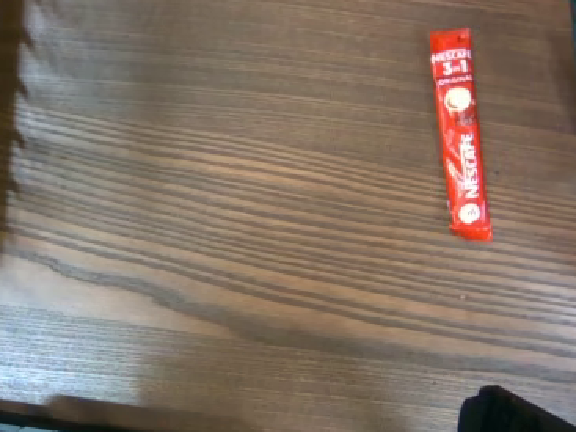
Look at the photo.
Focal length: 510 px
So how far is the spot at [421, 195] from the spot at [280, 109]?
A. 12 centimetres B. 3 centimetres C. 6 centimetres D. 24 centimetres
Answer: A. 12 centimetres
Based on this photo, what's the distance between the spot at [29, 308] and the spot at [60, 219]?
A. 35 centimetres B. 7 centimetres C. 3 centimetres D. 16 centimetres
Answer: B. 7 centimetres
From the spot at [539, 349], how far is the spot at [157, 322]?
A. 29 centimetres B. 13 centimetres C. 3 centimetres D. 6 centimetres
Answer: A. 29 centimetres
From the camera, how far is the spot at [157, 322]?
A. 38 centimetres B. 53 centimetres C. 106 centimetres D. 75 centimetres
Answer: A. 38 centimetres
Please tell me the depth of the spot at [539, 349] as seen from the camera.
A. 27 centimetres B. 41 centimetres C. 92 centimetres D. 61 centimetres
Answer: B. 41 centimetres
